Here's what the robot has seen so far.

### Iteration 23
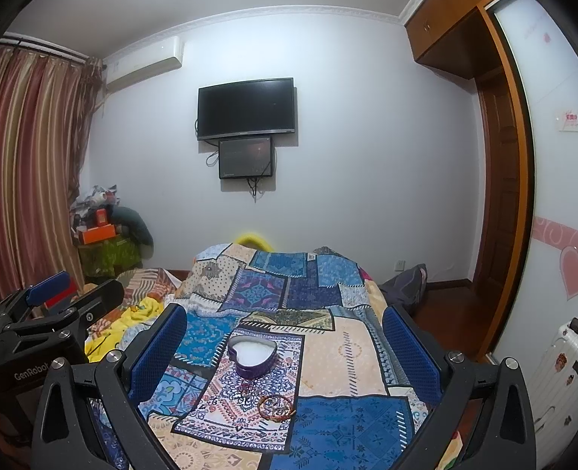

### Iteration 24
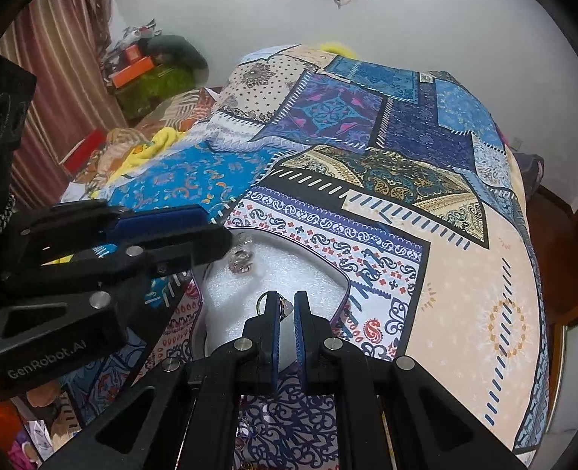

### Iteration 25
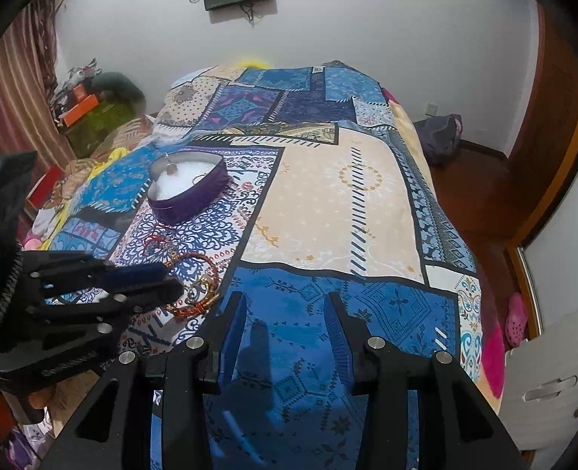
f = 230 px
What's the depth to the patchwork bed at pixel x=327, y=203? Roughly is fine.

about 24cm

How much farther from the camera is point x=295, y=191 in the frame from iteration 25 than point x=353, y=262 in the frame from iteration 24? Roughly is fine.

8cm

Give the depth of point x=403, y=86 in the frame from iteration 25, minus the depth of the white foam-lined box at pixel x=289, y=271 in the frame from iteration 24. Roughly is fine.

101cm

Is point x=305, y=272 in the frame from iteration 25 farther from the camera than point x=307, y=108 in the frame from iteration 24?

no

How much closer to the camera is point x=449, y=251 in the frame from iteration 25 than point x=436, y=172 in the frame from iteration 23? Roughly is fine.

138cm

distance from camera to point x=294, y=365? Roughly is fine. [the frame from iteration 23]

about 41cm

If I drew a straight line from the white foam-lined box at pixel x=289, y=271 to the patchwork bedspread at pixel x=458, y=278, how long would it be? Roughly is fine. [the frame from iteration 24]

about 14cm

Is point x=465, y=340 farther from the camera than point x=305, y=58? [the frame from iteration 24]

no

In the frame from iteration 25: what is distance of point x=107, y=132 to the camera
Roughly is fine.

about 101cm

